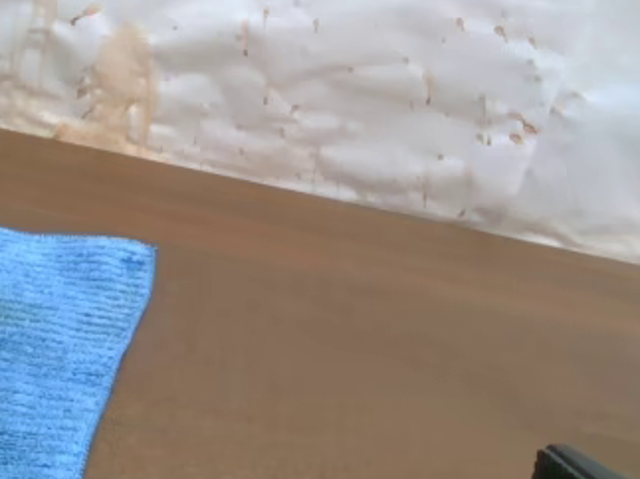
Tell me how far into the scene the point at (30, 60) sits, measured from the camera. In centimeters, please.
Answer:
55.6
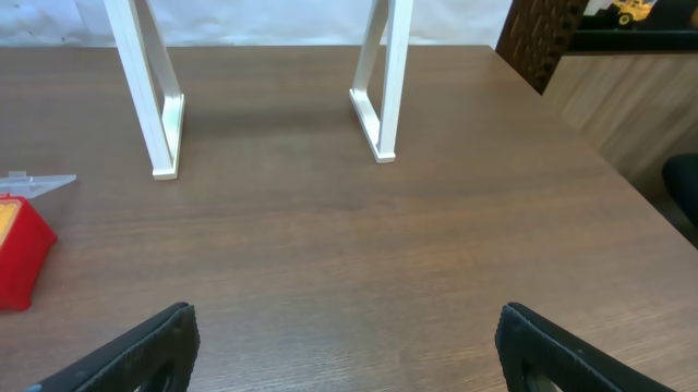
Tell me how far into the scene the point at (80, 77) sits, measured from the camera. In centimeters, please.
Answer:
54.9
